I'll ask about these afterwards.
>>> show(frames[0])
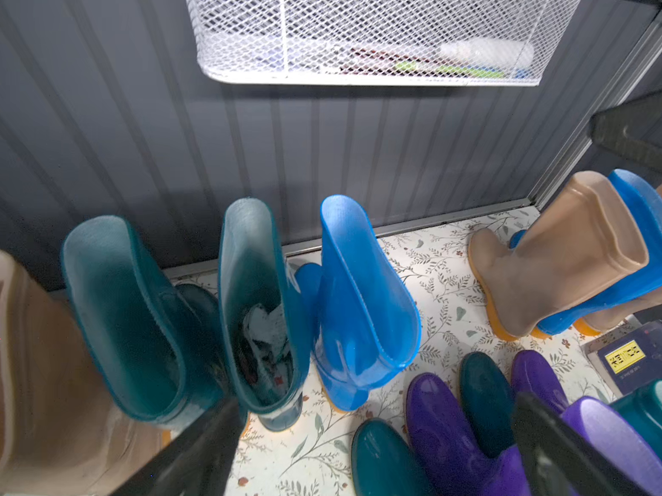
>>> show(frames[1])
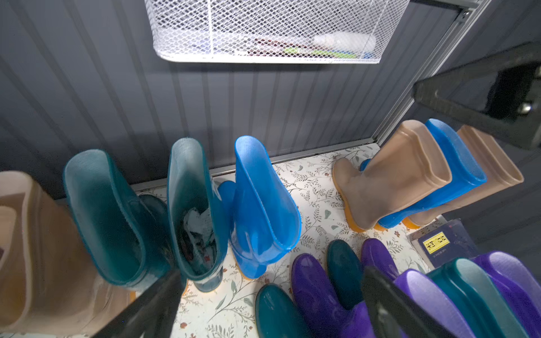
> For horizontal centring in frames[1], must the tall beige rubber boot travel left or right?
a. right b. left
b
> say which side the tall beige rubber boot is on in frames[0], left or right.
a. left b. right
b
